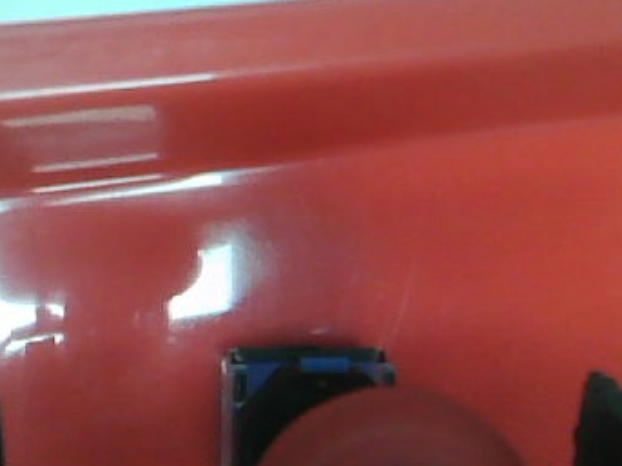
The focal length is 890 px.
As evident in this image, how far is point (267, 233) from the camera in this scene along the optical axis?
7.25 inches

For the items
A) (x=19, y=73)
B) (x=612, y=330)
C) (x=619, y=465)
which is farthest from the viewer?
(x=612, y=330)

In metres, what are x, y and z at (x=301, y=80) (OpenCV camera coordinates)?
(-0.002, -0.027, 0.158)

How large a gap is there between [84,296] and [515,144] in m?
0.098

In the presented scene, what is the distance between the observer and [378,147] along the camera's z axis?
18.8 centimetres

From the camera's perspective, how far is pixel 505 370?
0.641 feet

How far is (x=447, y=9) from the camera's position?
0.535 feet

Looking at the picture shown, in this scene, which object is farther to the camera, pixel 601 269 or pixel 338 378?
pixel 601 269

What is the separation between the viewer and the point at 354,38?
159 millimetres

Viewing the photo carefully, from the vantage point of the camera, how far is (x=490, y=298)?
0.196 metres

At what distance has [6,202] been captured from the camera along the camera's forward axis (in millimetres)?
171

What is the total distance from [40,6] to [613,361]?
14.4cm

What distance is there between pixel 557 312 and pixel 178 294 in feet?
0.275

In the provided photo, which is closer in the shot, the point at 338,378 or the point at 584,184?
the point at 338,378

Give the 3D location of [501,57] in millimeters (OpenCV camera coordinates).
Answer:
(35, -33, 167)

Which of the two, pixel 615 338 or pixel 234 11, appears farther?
pixel 615 338

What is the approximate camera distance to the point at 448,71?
166 millimetres

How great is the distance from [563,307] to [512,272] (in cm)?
1.4

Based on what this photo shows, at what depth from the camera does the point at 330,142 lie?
181 mm

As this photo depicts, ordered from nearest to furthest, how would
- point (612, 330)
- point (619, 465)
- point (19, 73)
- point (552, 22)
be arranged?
1. point (619, 465)
2. point (19, 73)
3. point (552, 22)
4. point (612, 330)

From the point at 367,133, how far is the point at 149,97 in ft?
0.161

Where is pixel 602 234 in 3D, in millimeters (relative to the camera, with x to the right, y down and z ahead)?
(66, 0, 202)

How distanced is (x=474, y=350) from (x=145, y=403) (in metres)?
0.071
